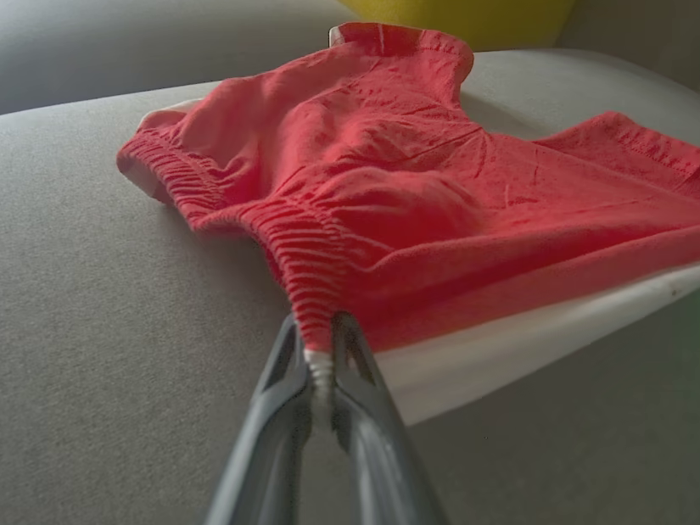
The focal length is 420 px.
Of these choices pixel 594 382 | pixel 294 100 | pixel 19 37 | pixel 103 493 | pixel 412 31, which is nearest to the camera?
pixel 103 493

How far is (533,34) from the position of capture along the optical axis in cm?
64.5

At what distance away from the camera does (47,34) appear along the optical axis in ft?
1.402

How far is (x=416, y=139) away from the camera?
248 millimetres

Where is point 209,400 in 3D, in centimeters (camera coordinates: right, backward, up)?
(-5.6, -16.0, -5.5)

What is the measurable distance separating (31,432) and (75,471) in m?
0.024

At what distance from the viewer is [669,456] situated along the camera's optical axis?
0.614ft

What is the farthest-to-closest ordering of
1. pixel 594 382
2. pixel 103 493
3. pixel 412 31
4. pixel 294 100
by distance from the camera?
pixel 412 31, pixel 294 100, pixel 594 382, pixel 103 493

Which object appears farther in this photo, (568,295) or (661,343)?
(661,343)

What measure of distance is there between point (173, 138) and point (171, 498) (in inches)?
6.15

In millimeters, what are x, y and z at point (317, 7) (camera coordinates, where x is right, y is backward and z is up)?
(-49, -610, 384)

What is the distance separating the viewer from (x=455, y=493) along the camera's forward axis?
0.157m

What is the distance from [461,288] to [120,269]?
0.157 meters

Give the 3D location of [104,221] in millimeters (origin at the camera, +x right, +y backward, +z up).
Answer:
(-132, -212, 22)

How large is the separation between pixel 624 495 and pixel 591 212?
0.132 m

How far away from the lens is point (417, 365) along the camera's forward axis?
125mm

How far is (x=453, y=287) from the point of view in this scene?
0.154 metres

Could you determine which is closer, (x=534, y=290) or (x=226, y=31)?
(x=534, y=290)

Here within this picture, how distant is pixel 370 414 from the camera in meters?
0.076

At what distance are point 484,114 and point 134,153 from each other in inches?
10.96

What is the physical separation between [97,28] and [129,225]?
1.261 ft

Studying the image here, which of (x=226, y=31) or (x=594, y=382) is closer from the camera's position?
(x=594, y=382)

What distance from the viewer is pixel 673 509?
175mm
